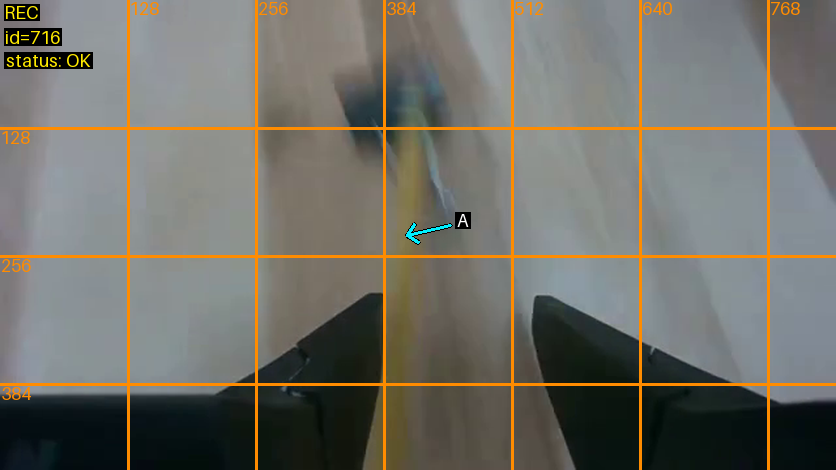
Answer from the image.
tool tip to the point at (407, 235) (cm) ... 4
